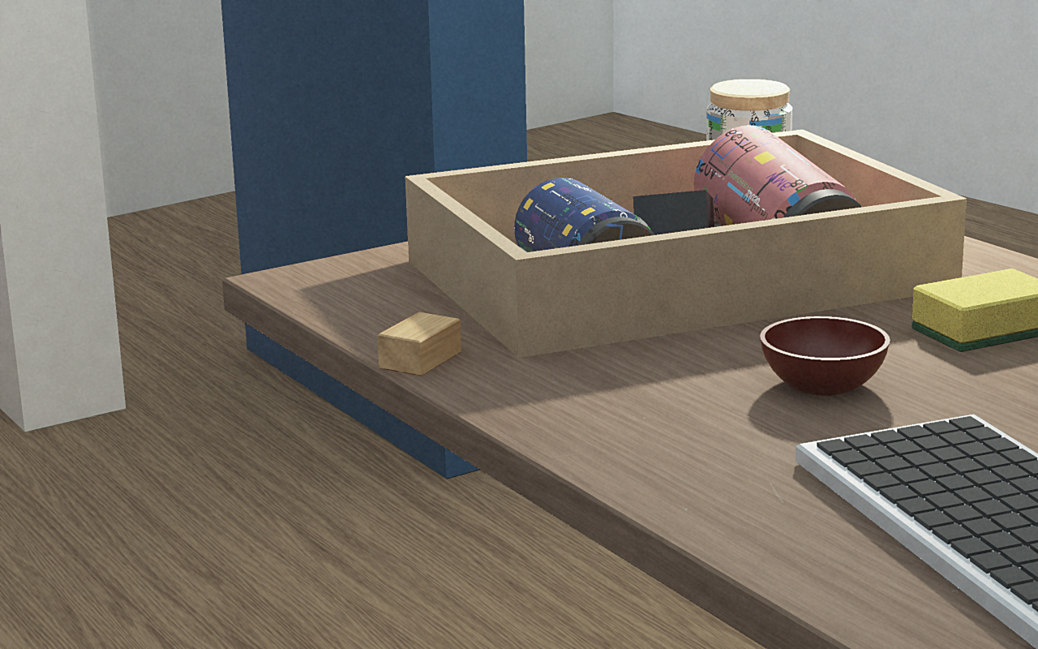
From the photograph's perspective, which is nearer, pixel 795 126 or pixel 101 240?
pixel 101 240

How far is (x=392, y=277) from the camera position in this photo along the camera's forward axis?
154.4 centimetres

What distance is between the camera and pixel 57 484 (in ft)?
11.327

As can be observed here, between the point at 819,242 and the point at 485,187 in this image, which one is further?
the point at 485,187

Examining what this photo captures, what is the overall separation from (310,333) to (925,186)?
0.507 meters

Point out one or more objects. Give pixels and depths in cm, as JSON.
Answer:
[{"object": "block", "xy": [419, 343], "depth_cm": 131.6}]

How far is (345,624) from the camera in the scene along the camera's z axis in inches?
114.94

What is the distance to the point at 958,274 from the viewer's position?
147.9cm

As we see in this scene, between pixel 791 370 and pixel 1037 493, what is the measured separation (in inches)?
8.81

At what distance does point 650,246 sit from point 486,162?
1.943 m

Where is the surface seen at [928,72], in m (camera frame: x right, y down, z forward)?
(1.145, -0.705, 5.190)

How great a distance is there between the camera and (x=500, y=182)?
1.581 meters

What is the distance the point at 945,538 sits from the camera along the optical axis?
102.4 cm

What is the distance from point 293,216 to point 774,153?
2.360m

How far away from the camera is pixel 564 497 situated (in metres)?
1.152

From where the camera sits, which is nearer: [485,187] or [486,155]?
[485,187]

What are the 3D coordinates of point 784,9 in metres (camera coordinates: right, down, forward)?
(0.797, -0.945, 5.561)

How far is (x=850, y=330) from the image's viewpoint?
51.68 inches
